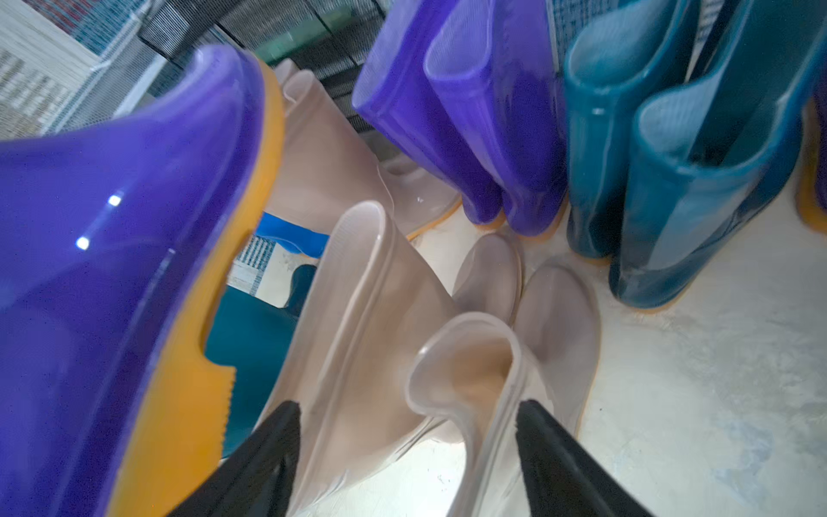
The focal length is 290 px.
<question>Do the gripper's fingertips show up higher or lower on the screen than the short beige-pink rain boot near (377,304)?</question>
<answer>Lower</answer>
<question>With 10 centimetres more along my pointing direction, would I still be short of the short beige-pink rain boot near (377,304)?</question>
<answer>Nope</answer>
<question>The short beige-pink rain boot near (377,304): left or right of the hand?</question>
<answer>Left</answer>
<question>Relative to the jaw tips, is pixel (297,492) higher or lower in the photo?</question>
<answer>Lower</answer>
